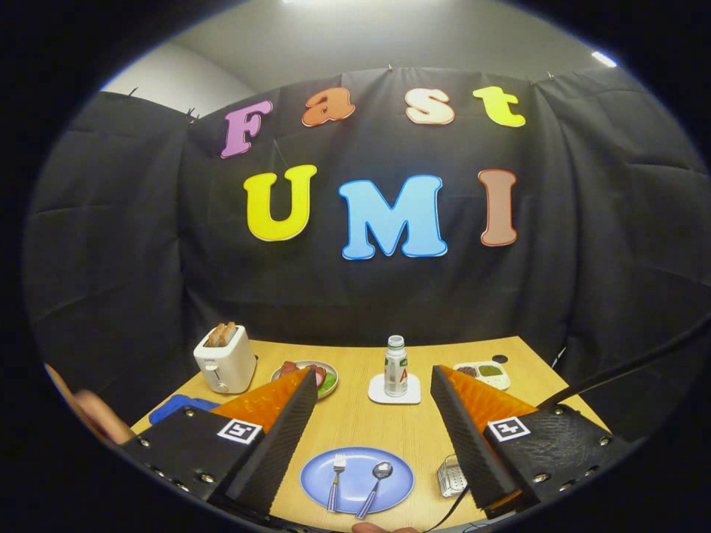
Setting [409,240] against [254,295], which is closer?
[409,240]

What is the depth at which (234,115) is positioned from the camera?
86.7 cm

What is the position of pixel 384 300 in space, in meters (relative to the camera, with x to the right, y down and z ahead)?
(0.102, 0.139, 0.840)

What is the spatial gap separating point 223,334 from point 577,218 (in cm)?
130.0

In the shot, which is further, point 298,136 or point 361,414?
point 298,136

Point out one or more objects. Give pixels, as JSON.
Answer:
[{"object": "blue plate", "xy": [394, 494]}]

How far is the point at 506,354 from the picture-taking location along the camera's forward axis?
2.099ft

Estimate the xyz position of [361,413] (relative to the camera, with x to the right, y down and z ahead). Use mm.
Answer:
(7, 406, 486)

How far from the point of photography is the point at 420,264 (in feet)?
2.595

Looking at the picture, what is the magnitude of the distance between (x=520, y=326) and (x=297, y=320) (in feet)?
2.883

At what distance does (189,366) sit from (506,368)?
5.024ft

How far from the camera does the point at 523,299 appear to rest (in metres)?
0.723

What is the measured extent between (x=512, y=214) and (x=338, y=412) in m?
0.875

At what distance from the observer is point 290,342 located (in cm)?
96.3

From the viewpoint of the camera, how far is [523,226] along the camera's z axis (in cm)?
68.6

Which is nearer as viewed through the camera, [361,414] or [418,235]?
[361,414]

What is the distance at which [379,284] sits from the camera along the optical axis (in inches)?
32.85

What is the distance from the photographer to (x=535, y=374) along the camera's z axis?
488 mm
